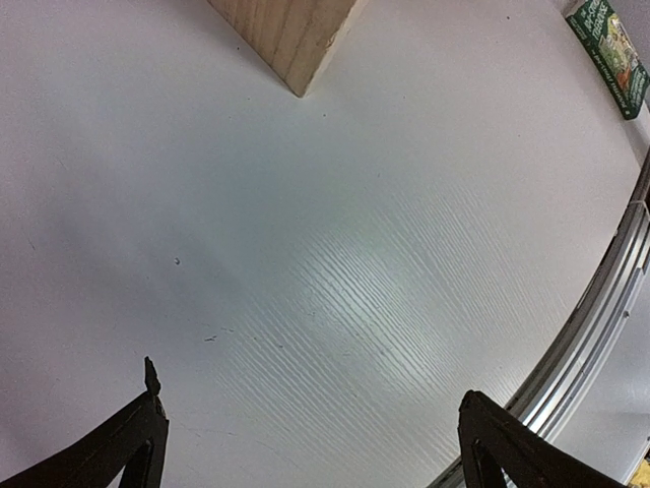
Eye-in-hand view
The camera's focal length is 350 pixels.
### Could you tell me how far apart the surface at (61, 24) and the bare table at pixel (305, 253) really are? Roughly is fine. Write numbers in words.
three hundred two millimetres

### Looking at this photo, what's the depth of the surface at (364, 380)? Roughly is fine. Write numbers in words.
two hundred seventy-one millimetres

### What's the distance to the bare table at pixel (305, 253) from the camera position? Roughly is fine. Write numbers in words.
two hundred sixty millimetres

### So how far away from us is the surface at (365, 187) in this picture? Roughly is fine. Write numbers in words.
two hundred seventy-two millimetres

### Based on this photo, what's the distance between the surface at (336, 137) and the surface at (375, 35)? Roughly is fine. Write numbers in words.
one hundred thirteen millimetres

